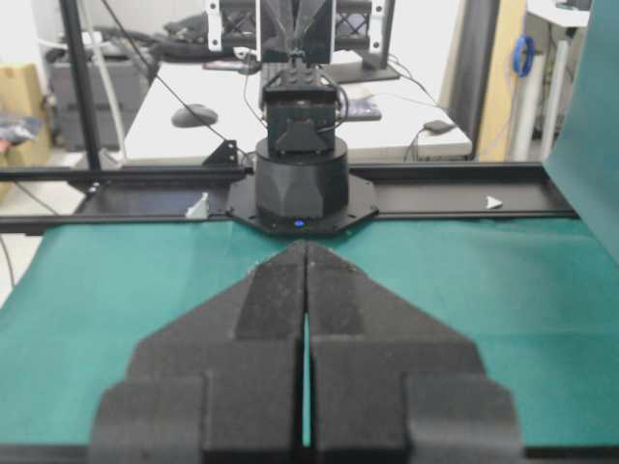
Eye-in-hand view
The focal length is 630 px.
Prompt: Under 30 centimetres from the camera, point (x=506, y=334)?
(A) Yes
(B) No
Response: B

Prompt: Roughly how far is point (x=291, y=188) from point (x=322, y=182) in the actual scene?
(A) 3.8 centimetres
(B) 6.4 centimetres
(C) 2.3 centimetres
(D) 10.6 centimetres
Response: A

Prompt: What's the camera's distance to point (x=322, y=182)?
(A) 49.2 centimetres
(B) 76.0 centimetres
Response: B

